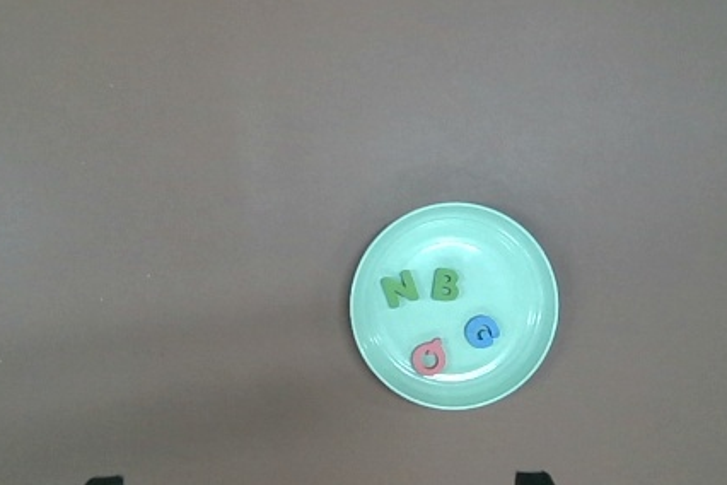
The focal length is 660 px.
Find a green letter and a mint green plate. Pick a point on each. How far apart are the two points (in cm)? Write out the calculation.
Green letter: pixel (400, 289), depth ≈ 64.6 cm
Mint green plate: pixel (453, 301), depth ≈ 64.7 cm
Difference in the image plane ≈ 5.3 cm
Depth difference = 64.7 - 64.6 = 0.1 cm
Distance = √(difference in the image plane² + depth difference²) = √(5.3² + 0.1²) = 5.3 cm
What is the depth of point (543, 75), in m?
0.641
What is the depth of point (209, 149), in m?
0.647
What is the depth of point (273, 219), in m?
0.650
